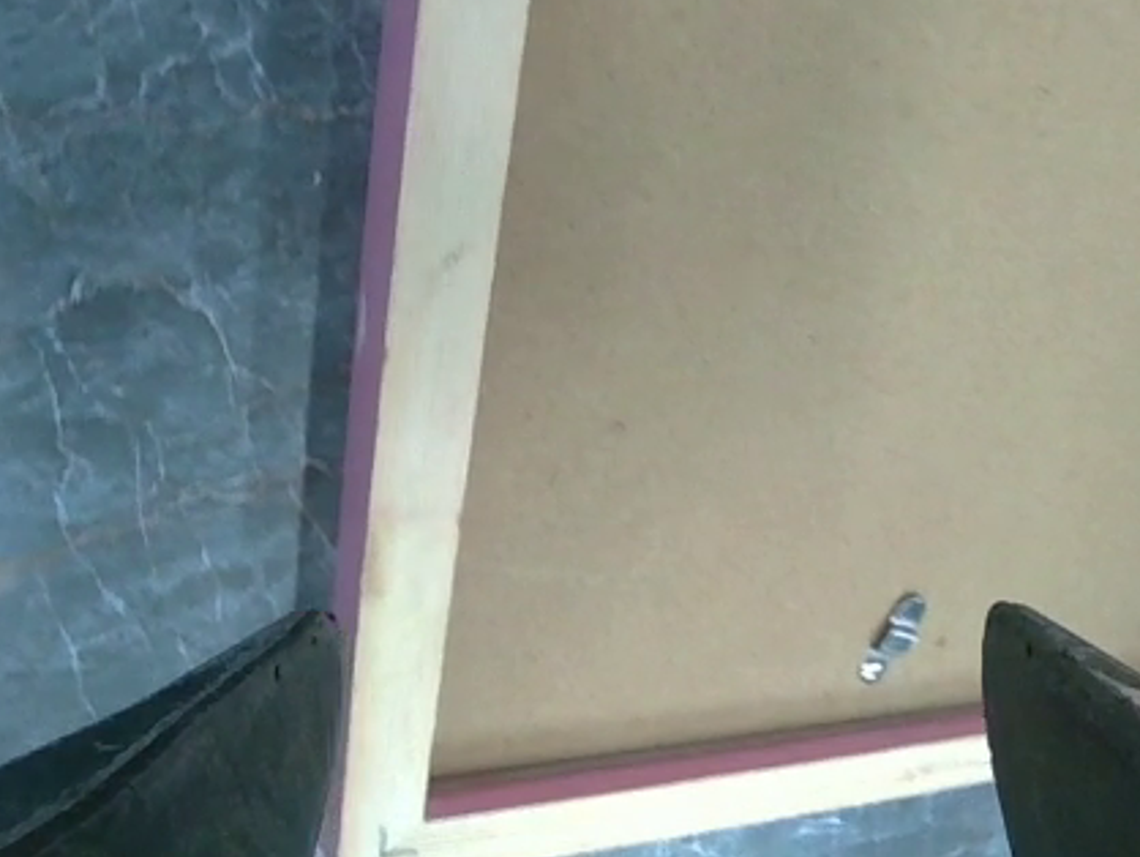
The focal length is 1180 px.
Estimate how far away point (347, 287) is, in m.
0.185
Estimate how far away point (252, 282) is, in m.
0.178
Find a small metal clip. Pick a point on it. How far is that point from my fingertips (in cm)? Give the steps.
Where the fingertips would meet: pixel (658, 632), depth: about 14.9 cm
Small metal clip: pixel (898, 631), depth: about 27.1 cm
Forward = object depth - fingertip depth = 27.1 - 14.9 = 12.2 cm
Right of the fingertips: about 5.3 cm
Down from the fingertips: about 1.5 cm
Distance = sqrt(forward^2 + right^2 + down^2) = sqrt(12.2^2 + 5.3^2 + 1.5^2) = 13.4 cm
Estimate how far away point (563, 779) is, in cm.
23.4
